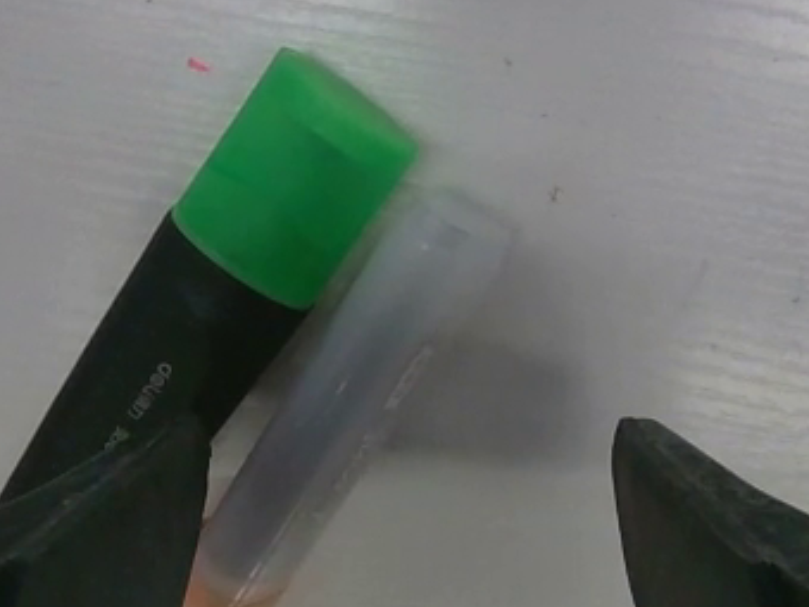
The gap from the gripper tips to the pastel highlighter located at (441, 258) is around 2.8 cm.
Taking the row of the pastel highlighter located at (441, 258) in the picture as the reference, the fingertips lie below it.
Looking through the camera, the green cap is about 13.8 cm away.
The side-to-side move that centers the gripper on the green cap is 1.4 cm left.
